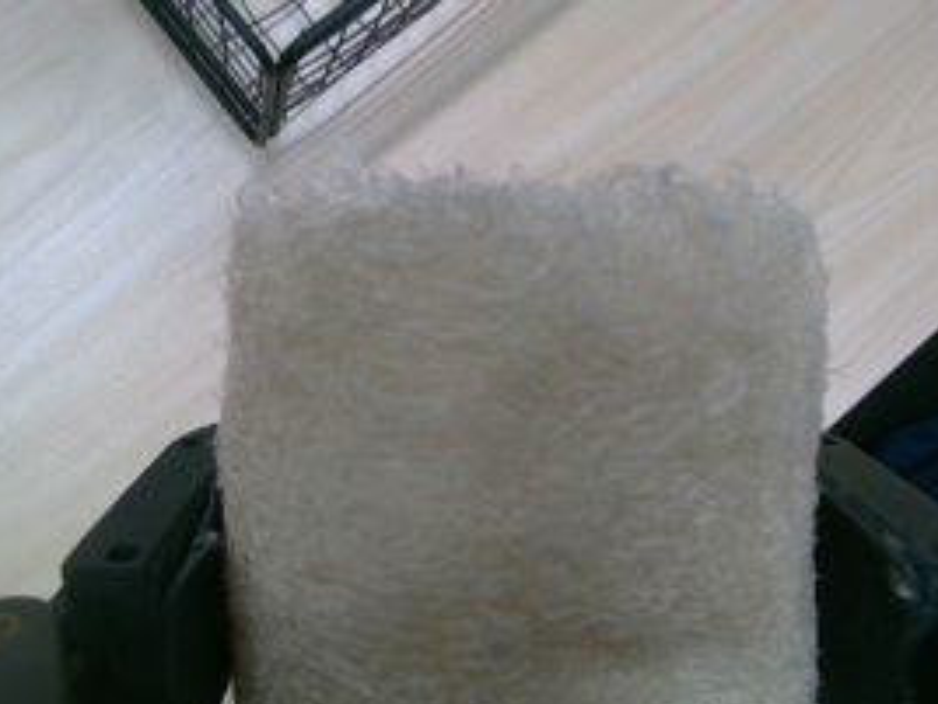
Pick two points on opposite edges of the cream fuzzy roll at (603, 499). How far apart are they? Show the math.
Actual size ≈ 5.5 cm
Opposite edges: (225, 499), (813, 499)
Size in the image = 813 − 225 = 588 px
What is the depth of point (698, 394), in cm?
6.3
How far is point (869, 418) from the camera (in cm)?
36.9
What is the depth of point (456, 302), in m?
0.06
